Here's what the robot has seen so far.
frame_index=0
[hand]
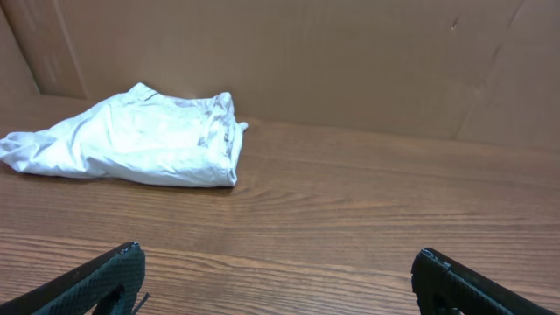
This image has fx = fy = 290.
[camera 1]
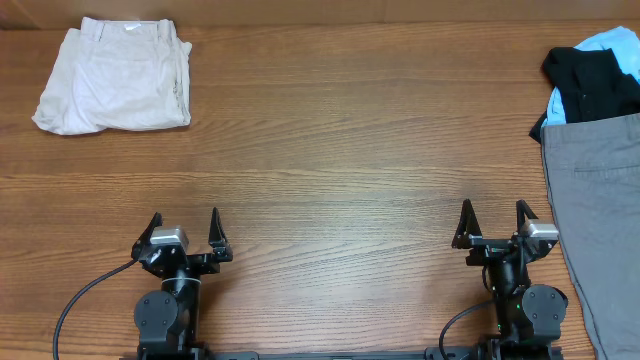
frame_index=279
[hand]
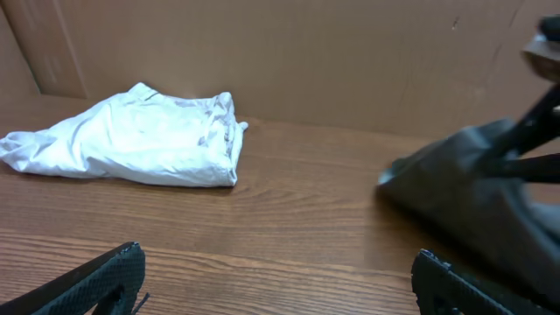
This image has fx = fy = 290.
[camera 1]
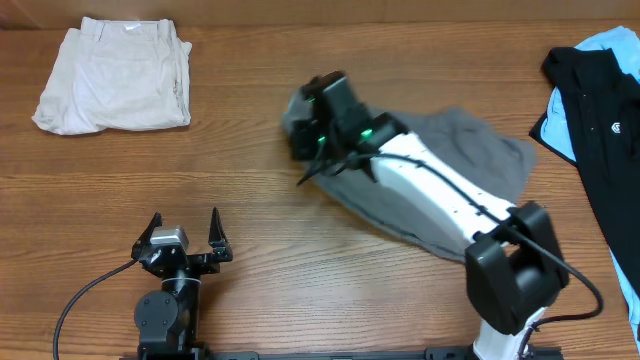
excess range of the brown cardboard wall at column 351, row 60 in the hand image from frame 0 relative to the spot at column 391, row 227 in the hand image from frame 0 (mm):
180
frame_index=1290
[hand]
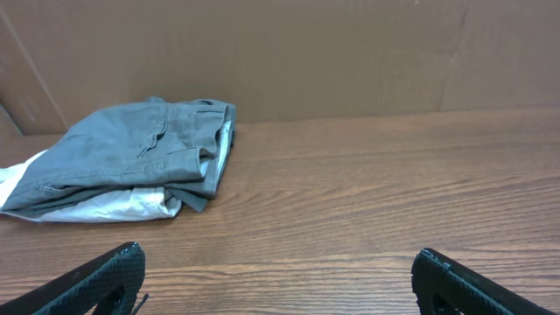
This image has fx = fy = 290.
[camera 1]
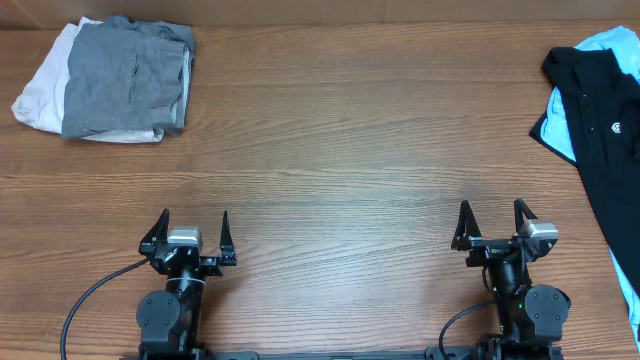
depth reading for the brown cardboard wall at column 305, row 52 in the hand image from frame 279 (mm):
540
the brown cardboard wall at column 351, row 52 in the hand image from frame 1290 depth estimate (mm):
548
